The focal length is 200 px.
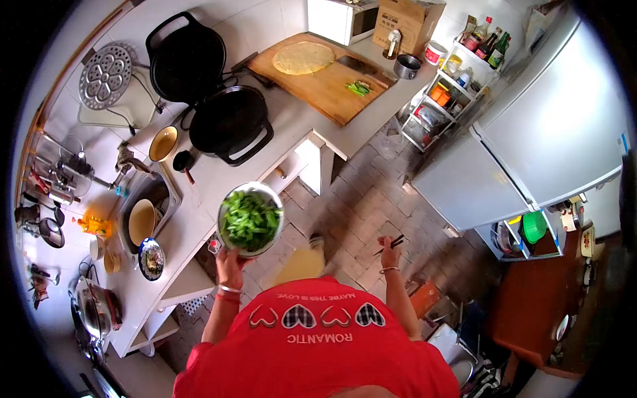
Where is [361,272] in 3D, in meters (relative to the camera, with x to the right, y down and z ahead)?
(0.252, 0.489, 1.310)

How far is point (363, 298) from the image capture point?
307mm

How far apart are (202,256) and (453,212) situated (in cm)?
187.9

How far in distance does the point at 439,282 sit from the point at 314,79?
5.602 ft

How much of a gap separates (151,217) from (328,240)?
1083 mm

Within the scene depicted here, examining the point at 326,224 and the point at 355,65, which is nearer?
the point at 355,65

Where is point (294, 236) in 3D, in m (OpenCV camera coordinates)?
(-0.205, 0.248, 1.359)

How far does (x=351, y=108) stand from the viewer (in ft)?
2.430

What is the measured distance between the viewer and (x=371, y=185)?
1.459m

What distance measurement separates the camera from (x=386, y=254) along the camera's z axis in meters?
0.552

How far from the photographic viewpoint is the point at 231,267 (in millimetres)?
432

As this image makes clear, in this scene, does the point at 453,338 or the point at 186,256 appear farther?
the point at 453,338

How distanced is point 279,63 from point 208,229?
82.5cm

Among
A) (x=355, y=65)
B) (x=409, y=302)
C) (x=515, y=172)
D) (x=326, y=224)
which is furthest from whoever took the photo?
(x=326, y=224)

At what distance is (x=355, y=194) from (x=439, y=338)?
115.6cm

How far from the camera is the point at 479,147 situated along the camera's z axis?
0.920 metres

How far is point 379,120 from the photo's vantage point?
0.789 metres

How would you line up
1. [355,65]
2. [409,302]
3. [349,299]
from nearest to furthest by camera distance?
[349,299]
[409,302]
[355,65]

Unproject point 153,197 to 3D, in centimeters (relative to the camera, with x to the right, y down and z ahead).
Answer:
(-85.7, -1.3, 75.8)

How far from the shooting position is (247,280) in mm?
1178

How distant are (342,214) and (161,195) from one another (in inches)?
44.42

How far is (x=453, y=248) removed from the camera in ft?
4.525

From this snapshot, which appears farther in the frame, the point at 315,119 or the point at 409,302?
the point at 315,119
